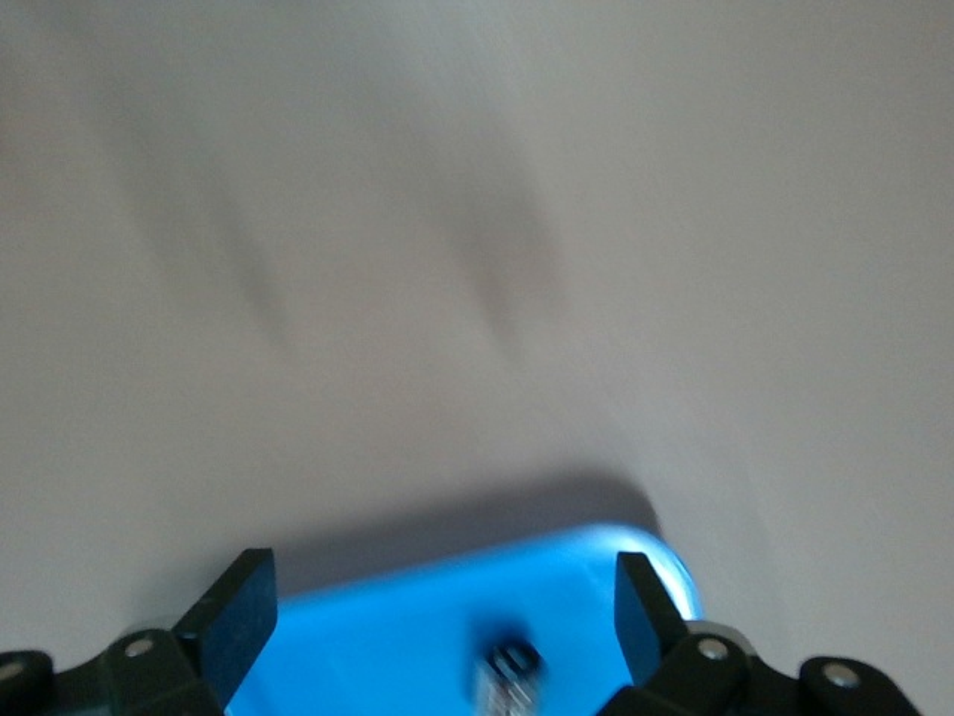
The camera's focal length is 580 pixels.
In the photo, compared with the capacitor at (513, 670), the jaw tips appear higher.
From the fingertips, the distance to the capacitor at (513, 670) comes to 12.9 centimeters.
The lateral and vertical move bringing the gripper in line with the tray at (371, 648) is 4.4 centimeters to the left and 8.7 centimeters down.
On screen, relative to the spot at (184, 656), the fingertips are higher.
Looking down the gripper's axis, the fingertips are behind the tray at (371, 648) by 11.1 centimeters.
